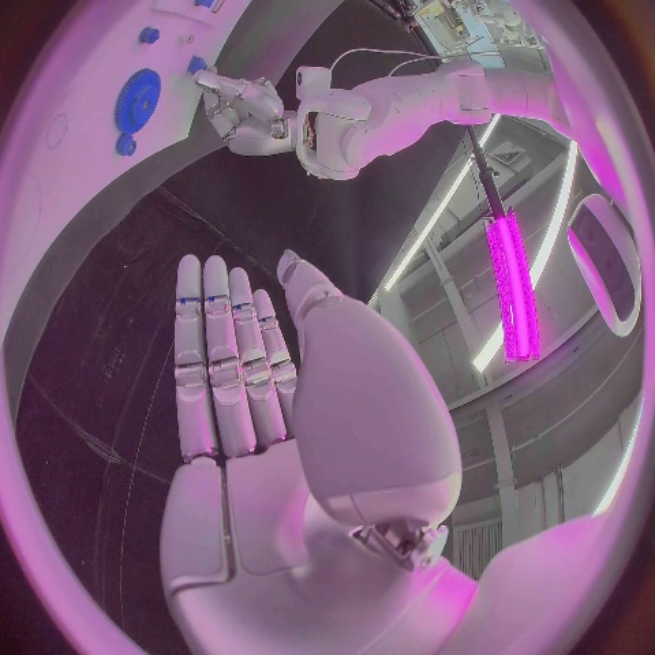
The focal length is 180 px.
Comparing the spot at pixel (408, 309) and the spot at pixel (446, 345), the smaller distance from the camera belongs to the spot at pixel (446, 345).
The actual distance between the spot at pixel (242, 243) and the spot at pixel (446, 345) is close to 9.2 feet.
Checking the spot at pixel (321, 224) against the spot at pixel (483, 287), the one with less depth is the spot at pixel (321, 224).
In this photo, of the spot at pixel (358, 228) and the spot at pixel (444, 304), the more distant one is the spot at pixel (444, 304).
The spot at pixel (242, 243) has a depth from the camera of 2.9 feet.
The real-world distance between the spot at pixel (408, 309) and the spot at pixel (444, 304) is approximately 1.9 feet.
